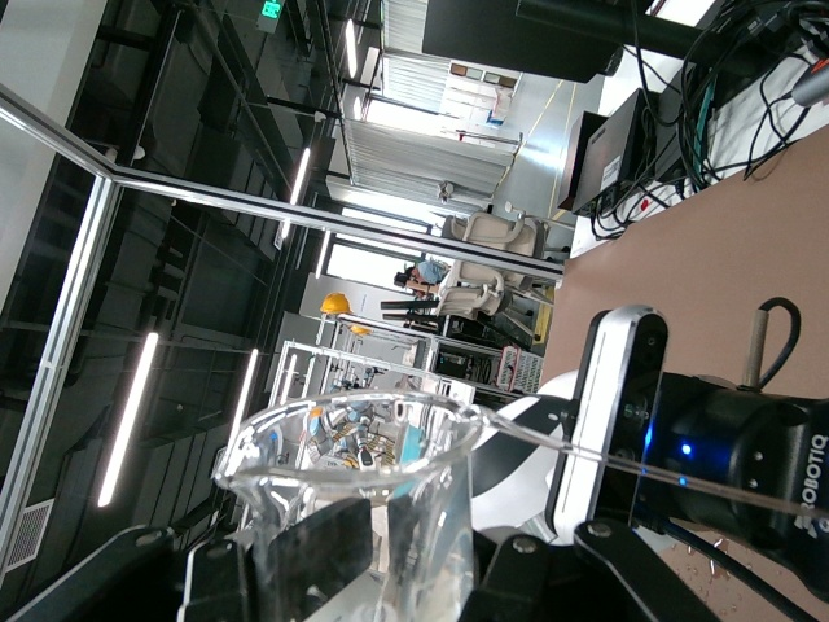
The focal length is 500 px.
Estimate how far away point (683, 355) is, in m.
0.665
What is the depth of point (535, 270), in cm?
124.0
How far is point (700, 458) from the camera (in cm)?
18.6
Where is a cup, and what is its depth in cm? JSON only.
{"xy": [352, 480], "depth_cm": 9.7}
